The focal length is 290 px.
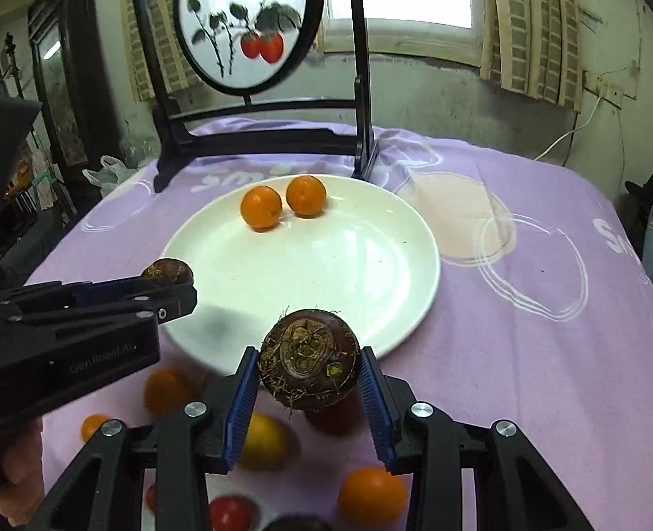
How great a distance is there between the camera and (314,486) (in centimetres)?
14.1

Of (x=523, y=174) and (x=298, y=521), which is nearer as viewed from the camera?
(x=298, y=521)

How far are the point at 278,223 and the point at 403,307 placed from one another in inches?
6.74

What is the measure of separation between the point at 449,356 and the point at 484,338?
0.036m

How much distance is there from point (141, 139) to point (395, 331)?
156.9 centimetres

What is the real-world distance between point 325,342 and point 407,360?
118 millimetres

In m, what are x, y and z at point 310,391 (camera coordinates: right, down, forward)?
(-0.006, 0.046, 0.099)

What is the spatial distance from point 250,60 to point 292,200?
217 mm

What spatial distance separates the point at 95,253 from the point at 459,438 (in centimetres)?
44.3

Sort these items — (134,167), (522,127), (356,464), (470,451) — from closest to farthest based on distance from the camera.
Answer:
(470,451) < (356,464) < (522,127) < (134,167)

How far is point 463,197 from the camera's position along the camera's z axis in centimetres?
32.3

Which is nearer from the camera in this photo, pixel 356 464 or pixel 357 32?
pixel 356 464

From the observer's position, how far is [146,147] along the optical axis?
1180 mm

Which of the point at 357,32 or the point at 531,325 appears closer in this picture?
the point at 531,325

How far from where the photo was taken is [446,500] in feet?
0.137

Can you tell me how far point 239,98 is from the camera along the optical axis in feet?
3.188

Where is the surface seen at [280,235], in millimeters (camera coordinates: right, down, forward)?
(-49, -31, 305)

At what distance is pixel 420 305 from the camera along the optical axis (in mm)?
199

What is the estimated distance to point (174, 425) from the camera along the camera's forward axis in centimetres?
6.1

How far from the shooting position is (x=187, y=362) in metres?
0.206

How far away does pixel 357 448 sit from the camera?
0.522ft

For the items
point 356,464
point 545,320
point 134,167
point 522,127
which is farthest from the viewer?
point 134,167

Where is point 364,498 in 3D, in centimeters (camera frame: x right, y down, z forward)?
(2.2, 11.9, 11.4)
